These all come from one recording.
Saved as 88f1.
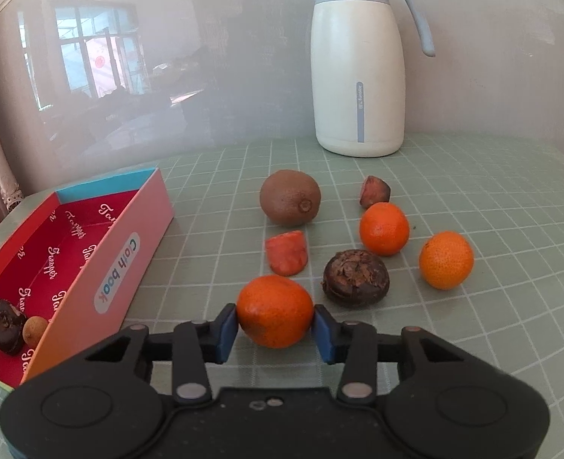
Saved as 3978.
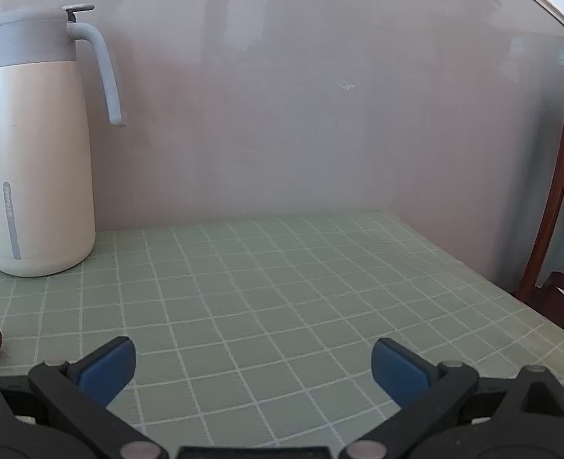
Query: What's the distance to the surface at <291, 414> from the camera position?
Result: around 8.6in
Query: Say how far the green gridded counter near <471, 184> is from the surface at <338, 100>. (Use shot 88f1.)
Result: around 7.4in
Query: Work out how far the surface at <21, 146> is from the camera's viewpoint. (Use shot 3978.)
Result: around 10.9in
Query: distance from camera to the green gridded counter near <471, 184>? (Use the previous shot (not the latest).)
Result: around 10.8in
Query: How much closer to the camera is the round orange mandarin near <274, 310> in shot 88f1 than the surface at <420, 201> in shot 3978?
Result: 21.5in
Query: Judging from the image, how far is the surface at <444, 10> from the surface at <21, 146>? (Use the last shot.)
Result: around 25.9in
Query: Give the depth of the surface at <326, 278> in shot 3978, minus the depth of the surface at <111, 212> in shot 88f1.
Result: 4.4in
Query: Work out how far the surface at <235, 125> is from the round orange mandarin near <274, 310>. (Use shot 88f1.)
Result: around 15.6in
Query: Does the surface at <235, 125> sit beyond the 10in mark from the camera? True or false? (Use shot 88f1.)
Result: true
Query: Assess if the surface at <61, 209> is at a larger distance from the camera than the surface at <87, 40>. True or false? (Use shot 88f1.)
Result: false
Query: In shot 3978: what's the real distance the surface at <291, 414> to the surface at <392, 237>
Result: around 13.8in
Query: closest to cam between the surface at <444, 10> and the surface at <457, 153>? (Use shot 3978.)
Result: the surface at <444, 10>
